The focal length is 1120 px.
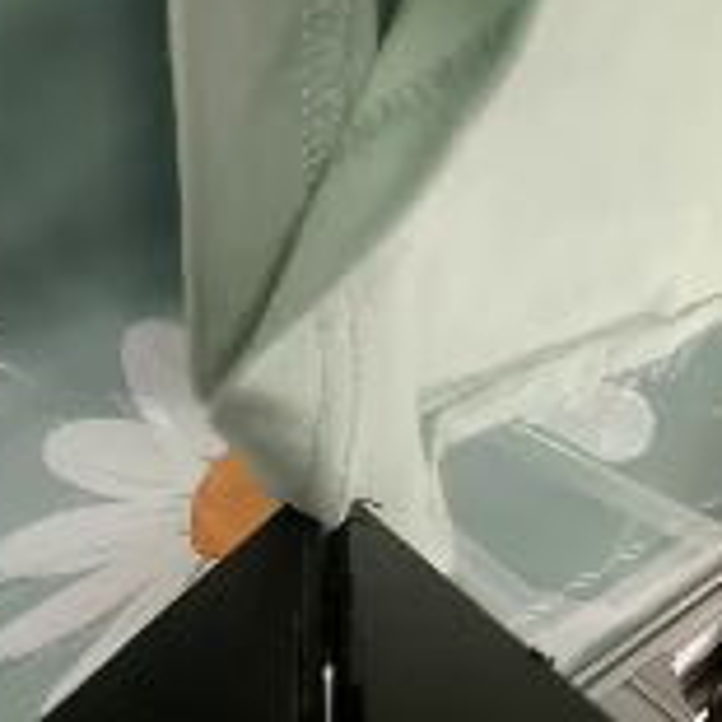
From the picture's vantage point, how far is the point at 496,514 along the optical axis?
31.8 centimetres

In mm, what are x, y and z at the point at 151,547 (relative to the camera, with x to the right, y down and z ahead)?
(-38, 34, 205)

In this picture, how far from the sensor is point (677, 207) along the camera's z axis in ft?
0.956

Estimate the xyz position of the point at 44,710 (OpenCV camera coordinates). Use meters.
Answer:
(-0.059, 0.066, 0.208)

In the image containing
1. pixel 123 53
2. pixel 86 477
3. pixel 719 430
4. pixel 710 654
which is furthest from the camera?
pixel 710 654

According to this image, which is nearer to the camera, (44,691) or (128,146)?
(128,146)

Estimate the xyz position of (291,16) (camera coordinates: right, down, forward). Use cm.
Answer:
(-1.0, -4.9, 15.9)

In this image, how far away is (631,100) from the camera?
24.5cm

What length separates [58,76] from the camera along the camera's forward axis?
139mm

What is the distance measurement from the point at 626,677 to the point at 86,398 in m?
0.390

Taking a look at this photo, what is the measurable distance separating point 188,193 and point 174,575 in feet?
0.276

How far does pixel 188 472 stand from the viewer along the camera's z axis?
7.91 inches

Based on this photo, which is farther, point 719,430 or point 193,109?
point 719,430

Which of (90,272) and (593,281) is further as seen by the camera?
(593,281)

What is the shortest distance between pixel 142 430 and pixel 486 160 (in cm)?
8.7

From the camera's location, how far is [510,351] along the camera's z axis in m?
0.271

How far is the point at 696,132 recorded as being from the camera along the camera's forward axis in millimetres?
275

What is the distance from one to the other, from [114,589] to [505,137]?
11.4 cm

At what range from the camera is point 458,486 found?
290 millimetres

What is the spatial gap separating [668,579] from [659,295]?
0.738 feet

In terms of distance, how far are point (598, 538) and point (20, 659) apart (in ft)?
0.810

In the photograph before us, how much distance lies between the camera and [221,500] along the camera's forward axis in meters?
0.213

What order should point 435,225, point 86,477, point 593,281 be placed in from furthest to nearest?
point 593,281, point 435,225, point 86,477
